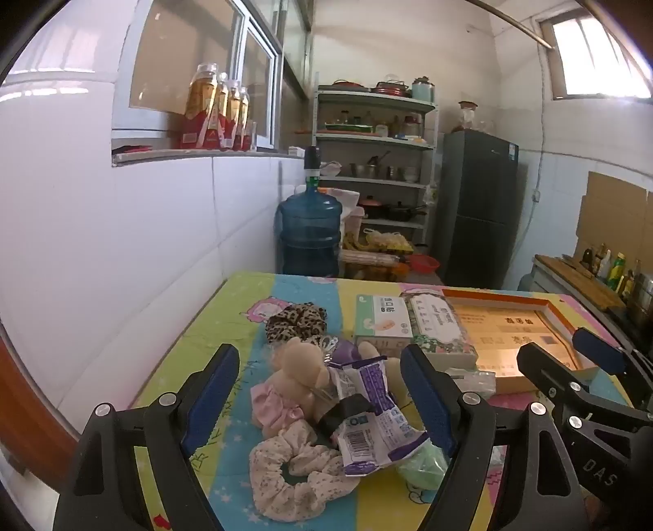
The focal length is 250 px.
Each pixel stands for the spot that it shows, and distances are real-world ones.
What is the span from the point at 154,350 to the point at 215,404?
296 millimetres

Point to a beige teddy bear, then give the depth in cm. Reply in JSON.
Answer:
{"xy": [296, 368], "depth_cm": 21.3}

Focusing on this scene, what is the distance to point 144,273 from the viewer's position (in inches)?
10.84

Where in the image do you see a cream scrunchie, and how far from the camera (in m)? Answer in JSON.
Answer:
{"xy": [294, 478], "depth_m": 0.178}

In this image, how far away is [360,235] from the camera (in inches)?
62.40

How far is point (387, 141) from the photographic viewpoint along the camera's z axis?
70.26 inches

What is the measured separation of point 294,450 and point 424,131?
2536 millimetres

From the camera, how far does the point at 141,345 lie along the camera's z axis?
26.5 centimetres

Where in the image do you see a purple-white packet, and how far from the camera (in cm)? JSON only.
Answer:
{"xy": [367, 418], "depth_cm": 19.5}

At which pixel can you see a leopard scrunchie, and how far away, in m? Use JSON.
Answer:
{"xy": [296, 323], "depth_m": 0.359}

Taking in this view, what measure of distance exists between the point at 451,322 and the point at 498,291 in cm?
32.9

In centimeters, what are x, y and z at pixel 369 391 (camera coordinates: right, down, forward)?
(4.2, 10.0, 20.5)

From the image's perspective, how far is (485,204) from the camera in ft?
5.581

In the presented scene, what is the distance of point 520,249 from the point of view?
1764 millimetres

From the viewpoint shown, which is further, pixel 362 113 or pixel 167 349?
pixel 362 113

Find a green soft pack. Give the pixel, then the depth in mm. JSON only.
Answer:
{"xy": [420, 468], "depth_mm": 145}

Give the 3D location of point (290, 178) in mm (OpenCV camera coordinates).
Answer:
(-161, -515, 1218)

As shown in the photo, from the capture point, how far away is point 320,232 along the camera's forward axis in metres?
1.058

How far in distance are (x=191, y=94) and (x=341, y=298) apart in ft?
1.613

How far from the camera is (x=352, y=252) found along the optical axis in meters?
1.171

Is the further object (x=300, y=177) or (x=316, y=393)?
(x=300, y=177)

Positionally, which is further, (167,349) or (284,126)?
(284,126)
